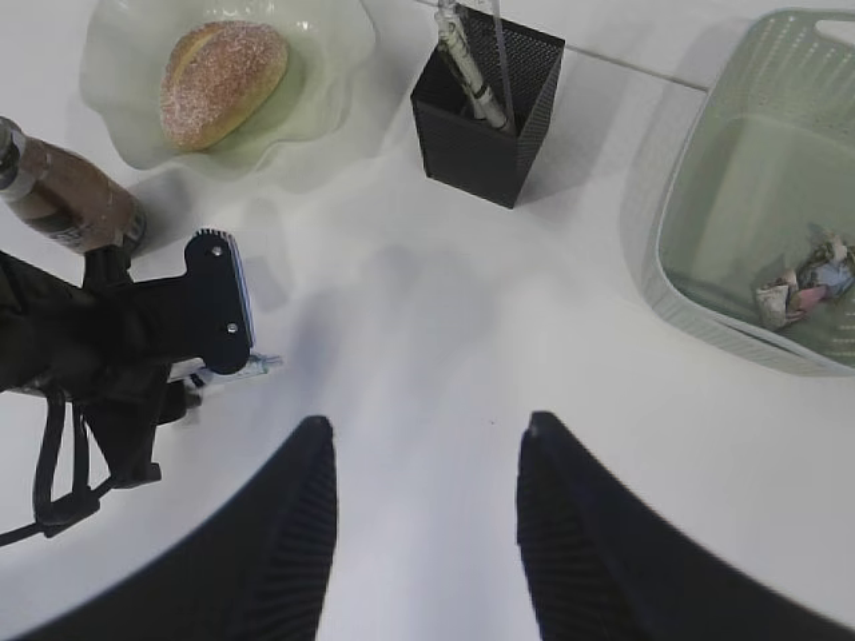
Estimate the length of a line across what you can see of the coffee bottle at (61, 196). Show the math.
True size ≈ 5.7 cm
Edge pixels: (42, 234), (82, 156)
Size in the image = √((82 − 42)² + (234 − 156)²) = 88 px
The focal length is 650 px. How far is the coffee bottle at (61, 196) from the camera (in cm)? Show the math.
Distance = focal length × true size / size in the image = 650 × 5.7 / 88 = 42.1 cm
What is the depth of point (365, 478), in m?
0.443
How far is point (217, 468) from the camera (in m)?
0.455
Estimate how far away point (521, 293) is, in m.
0.467
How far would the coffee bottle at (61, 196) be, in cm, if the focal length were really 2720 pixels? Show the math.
Distance = focal length × true size / size in the image = 2720 × 5.7 / 88 = 176.2 cm
